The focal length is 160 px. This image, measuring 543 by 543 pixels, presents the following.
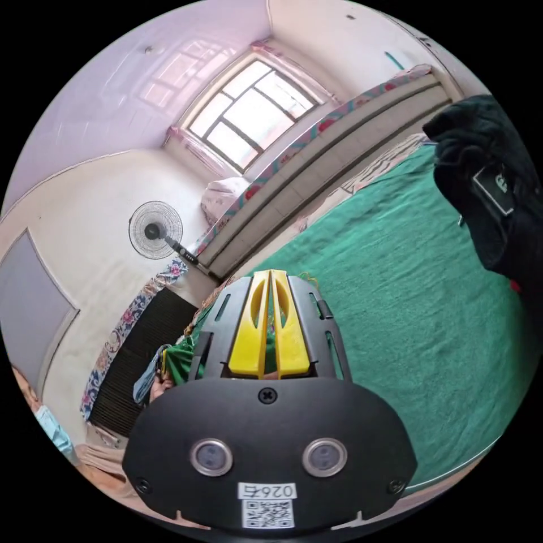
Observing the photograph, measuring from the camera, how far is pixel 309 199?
5.065ft

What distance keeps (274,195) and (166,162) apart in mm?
3762

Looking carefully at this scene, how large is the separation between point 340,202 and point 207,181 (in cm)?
428.0

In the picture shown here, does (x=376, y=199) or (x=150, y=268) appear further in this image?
(x=150, y=268)

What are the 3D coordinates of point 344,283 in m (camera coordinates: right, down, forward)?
(0.203, 0.019, 0.419)

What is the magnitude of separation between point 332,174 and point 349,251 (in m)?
1.326

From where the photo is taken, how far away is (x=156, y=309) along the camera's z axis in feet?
4.703

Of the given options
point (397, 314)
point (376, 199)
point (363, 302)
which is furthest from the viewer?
point (376, 199)

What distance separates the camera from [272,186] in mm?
1491

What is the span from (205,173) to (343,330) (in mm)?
4783

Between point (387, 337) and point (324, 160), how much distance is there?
1628 mm

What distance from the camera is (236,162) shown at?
11.847 ft

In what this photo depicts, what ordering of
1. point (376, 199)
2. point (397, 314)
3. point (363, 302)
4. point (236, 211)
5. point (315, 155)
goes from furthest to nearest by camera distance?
point (236, 211) → point (315, 155) → point (376, 199) → point (363, 302) → point (397, 314)

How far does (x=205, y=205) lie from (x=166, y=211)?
2.029m

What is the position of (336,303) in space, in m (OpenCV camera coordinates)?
(0.173, 0.071, 0.402)

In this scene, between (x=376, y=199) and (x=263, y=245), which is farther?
(x=263, y=245)

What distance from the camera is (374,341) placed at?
0.851ft

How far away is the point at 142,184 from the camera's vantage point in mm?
2192

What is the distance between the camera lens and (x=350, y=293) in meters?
0.380

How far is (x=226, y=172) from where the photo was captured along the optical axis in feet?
11.543

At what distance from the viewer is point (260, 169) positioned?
11.266 ft

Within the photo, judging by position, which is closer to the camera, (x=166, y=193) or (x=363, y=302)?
(x=363, y=302)

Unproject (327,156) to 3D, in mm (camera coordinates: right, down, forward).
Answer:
(542, -1155, 1229)
